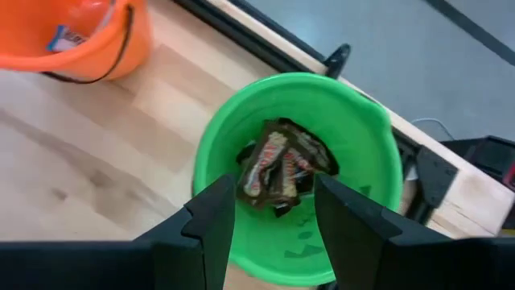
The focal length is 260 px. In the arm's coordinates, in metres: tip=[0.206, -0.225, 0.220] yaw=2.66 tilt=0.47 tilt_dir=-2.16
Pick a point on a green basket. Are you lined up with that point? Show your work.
Green basket: at (278, 250)
Spot straight below the gripper: (257, 178)
Gap right in the picture ≈ 0.016 m
Gap up in the picture ≈ -0.064 m
Picture right, in the arm's axes = (cos(yaw), sin(yaw)) = (cos(2.66), sin(2.66)) = (-0.886, 0.463)
Picture up, in the arm's axes = (-sin(yaw), cos(yaw)) = (-0.463, -0.886)
Move = gap right · picture right + gap up · picture up = 0.016 · (-0.886, 0.463) + (-0.064) · (-0.463, -0.886) = (0.015, 0.064) m
Target = tip + move = (0.206, -0.225) + (0.015, 0.064) = (0.221, -0.161) m
Length of the move = √(0.015² + 0.064²) = 0.066 m
Lined up (within 0.02 m)? 0.066 ≥ 0.02, so no
